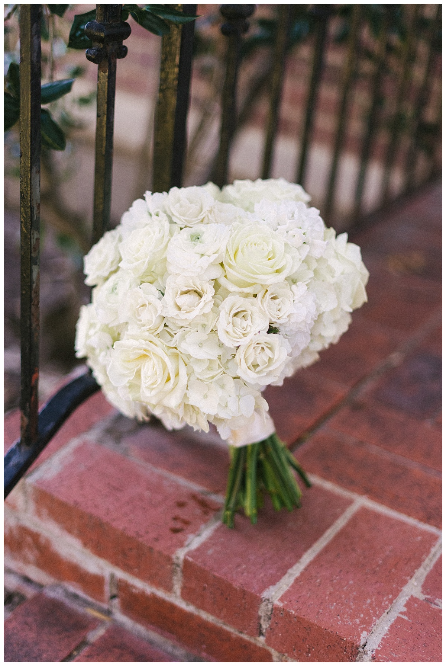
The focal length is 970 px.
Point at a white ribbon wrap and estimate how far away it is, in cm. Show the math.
Pixel: (253, 431)
Opposite edges: (228, 444), (272, 420)
Span in pixels = sqrt((272 - 228)^2 + (444 - 420)^2) = 50 px
Real span: about 4.7 cm
Distance from the camera = focal length * real span / span in pixels = 970 * 4.7 / 50 = 91.2 cm
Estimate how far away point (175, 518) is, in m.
0.97
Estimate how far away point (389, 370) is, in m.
1.25
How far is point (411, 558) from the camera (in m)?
0.94
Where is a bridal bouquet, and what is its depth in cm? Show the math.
Pixel: (219, 317)
Opposite edges: (225, 186), (225, 522)
Span in pixels = 522 - 186 = 336 px
Real span: about 28.6 cm
Distance from the camera = focal length * real span / span in pixels = 970 * 28.6 / 336 = 82.6 cm
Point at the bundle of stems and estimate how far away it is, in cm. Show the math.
Pixel: (261, 478)
Opposite edges: (223, 513), (291, 453)
Span in pixels = sqrt((291 - 223)^2 + (513 - 453)^2) = 91 px
Real span: about 9.0 cm
Distance from the camera = focal length * real span / span in pixels = 970 * 9.0 / 91 = 95.9 cm
